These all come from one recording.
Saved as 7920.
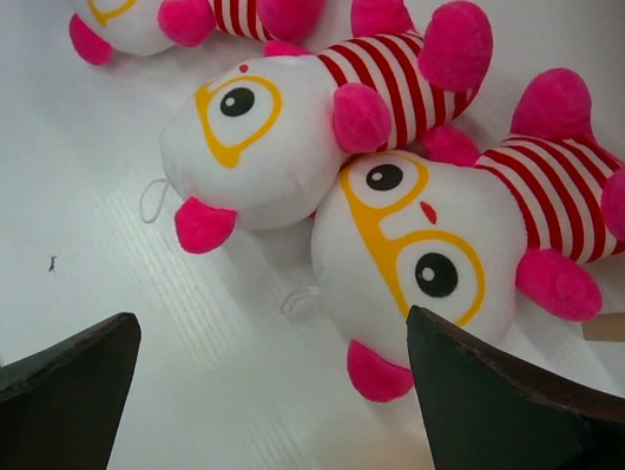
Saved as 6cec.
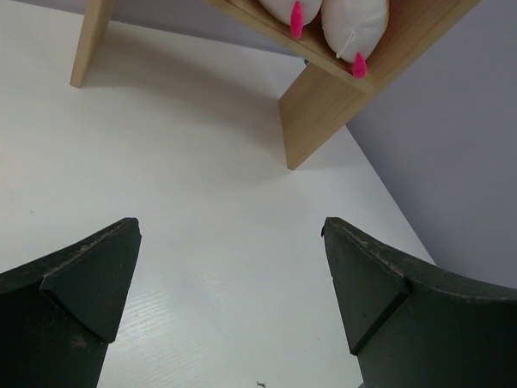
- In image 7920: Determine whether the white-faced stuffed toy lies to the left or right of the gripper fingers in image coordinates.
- Left.
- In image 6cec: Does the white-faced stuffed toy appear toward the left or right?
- Right.
